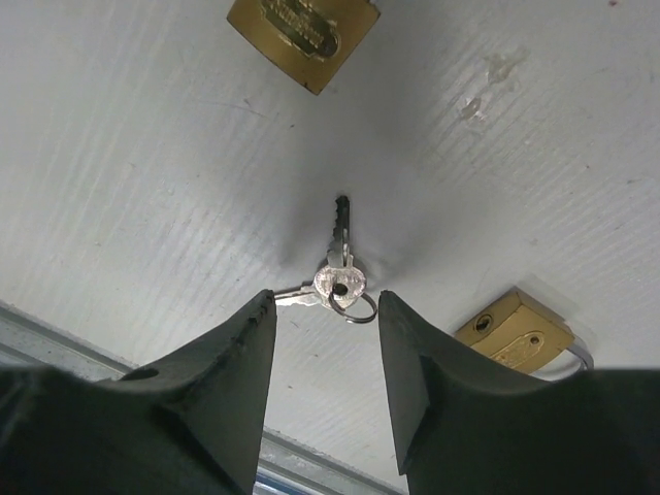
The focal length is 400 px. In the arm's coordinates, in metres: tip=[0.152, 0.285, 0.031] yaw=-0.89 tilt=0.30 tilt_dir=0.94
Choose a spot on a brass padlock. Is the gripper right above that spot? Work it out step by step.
Brass padlock: at (517, 330)
Going straight down, the gripper lands at: (329, 283)
Error right in the image ≈ 0.072 m
Error up in the image ≈ -0.012 m
Image right, in the arm's axes = (cos(yaw), sin(yaw)) = (cos(-0.89), sin(-0.89)) = (0.629, -0.777)
Image up, in the arm's axes = (-sin(yaw), cos(yaw)) = (0.777, 0.629)
Move = error right × image right + error up × image up = 0.072 × (0.629, -0.777) + (-0.012) × (0.777, 0.629) = (0.036, -0.063) m
New position = tip + move = (0.152, 0.285) + (0.036, -0.063) = (0.188, 0.222) m
Distance to move = √(0.036² + (-0.063)²) = 0.073 m
Lined up (within 0.02 m)? 0.073 ≥ 0.02, so no
